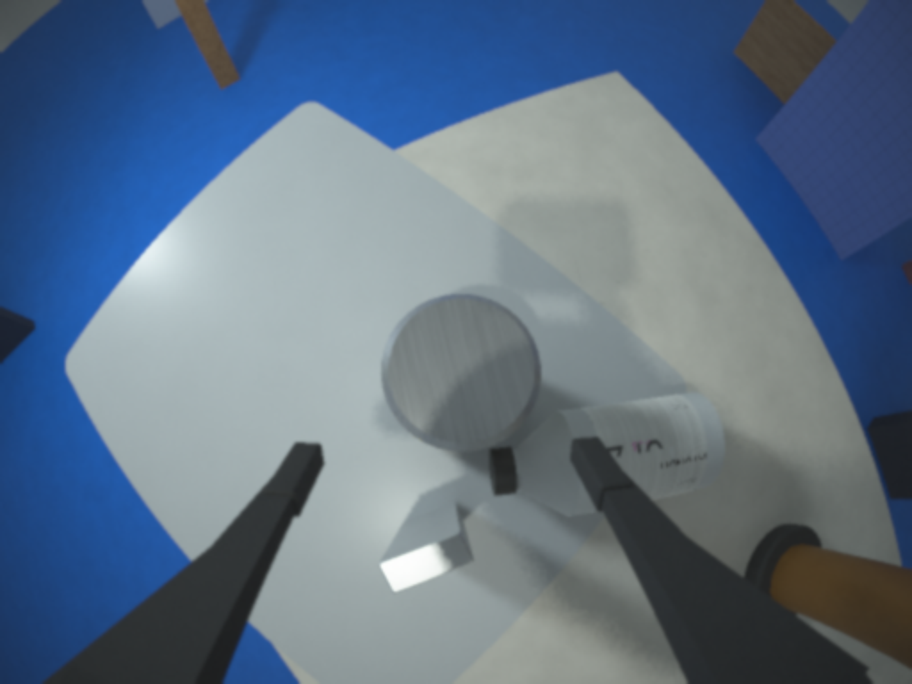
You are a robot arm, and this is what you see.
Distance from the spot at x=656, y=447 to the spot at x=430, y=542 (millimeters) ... 140
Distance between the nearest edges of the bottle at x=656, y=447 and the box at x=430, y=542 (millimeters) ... 24
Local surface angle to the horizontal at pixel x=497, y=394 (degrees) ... 0
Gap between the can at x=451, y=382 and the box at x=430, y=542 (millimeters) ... 35
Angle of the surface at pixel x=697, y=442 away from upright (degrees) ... 89
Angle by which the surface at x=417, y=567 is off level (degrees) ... 0
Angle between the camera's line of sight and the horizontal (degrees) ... 76
